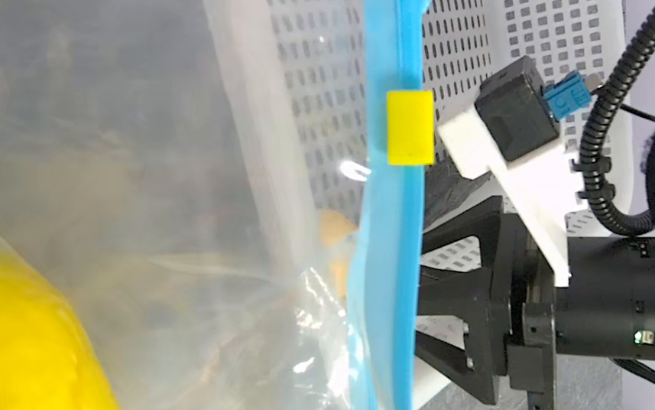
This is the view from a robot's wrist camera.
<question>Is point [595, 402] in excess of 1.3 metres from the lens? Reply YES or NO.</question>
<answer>NO</answer>
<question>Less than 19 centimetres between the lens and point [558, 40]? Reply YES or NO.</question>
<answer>NO</answer>
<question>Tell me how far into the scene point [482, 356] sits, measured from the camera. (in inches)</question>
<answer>I'd say 9.2 inches.</answer>
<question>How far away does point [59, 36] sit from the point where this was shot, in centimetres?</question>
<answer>Around 25.9 centimetres.</answer>
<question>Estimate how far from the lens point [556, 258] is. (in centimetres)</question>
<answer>Around 22.2 centimetres.</answer>
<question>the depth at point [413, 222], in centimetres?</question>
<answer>Somewhere near 9.7 centimetres.</answer>
